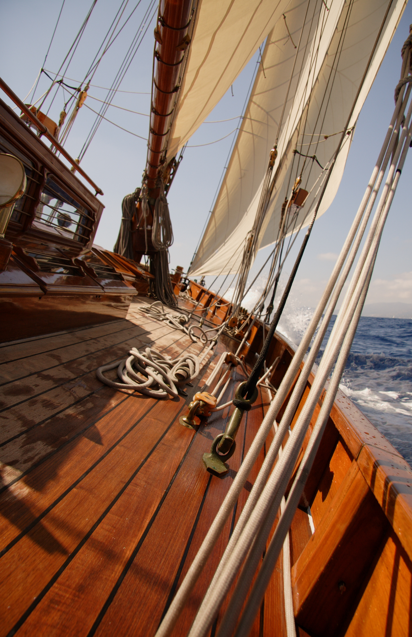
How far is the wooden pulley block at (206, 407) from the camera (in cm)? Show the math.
Edges: (205, 391), (205, 416)
True span ≈ 14.4 cm
Apparent span = 416 - 391 = 25 px
Focal length ≈ 300 px
Distance from the camera = focal length * true span / apparent span = 300 * 14.4 / 25 = 172.8 cm
